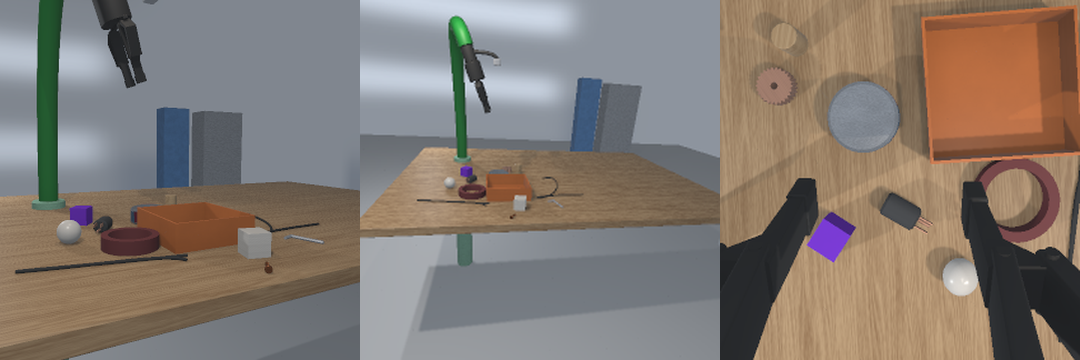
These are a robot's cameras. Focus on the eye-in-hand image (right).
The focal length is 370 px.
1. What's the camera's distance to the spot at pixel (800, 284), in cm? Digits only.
49.9
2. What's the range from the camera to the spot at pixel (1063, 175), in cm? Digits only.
46.0
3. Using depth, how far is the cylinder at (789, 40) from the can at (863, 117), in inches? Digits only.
4.8
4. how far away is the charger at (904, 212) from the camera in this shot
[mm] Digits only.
450
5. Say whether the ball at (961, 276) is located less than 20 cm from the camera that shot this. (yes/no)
no
